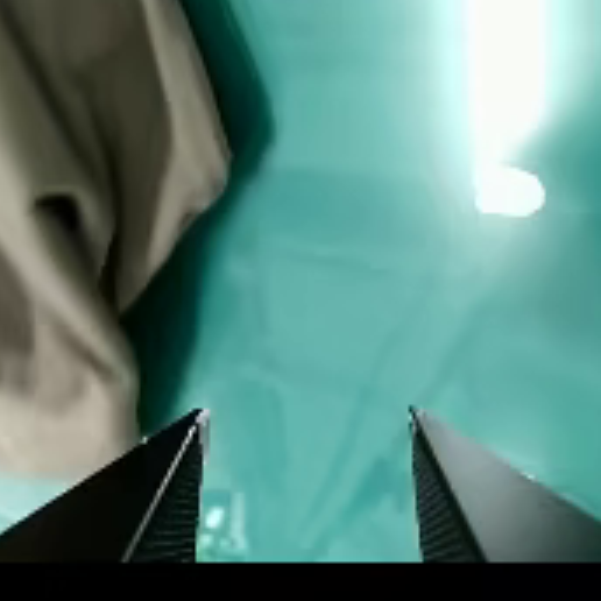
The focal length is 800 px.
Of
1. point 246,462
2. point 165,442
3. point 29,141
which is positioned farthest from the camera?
point 246,462

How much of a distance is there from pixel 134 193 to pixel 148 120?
22 mm

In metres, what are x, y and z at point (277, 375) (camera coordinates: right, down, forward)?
(-0.007, 0.024, 0.254)

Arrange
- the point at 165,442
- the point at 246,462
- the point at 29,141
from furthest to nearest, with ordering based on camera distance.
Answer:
the point at 246,462
the point at 29,141
the point at 165,442

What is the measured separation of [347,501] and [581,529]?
0.155 meters

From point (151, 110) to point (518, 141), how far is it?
9.3 cm

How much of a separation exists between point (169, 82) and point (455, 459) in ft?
0.386

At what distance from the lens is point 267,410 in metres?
0.265

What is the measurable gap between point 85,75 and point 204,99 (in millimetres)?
34

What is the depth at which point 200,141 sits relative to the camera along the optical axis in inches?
8.16

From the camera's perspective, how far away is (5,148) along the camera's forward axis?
206mm

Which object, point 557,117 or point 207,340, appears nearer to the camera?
point 557,117

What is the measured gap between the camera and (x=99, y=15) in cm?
20.2

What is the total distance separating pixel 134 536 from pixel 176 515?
0.081 ft

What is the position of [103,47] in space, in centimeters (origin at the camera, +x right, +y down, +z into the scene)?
(-5.1, -6.6, 20.6)

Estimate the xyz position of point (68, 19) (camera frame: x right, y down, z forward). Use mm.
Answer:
(-59, -72, 203)

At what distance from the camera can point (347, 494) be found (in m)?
0.265

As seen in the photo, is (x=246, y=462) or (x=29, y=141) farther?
(x=246, y=462)

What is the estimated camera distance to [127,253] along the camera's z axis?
234 mm

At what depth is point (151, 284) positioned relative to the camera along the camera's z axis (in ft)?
0.871

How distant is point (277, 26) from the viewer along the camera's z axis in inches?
7.67

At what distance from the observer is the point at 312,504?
0.909ft

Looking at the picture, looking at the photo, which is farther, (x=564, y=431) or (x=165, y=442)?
(x=564, y=431)
